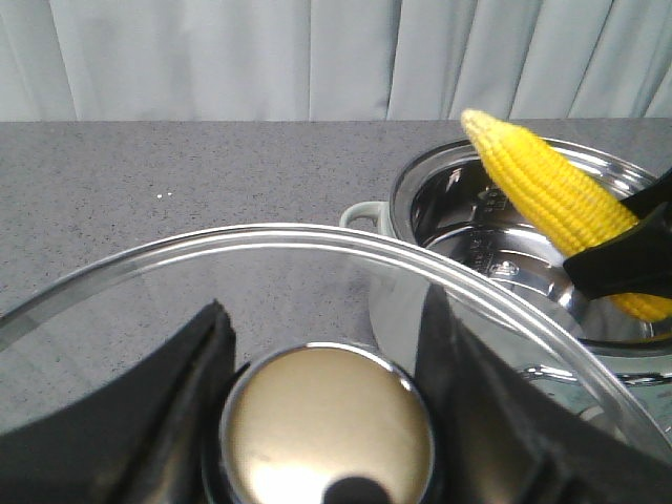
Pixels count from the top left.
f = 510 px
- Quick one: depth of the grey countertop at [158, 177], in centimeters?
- 62.3 centimeters
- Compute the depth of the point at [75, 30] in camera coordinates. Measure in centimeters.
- 63.3 centimeters
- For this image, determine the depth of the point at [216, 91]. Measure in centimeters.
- 71.4 centimeters
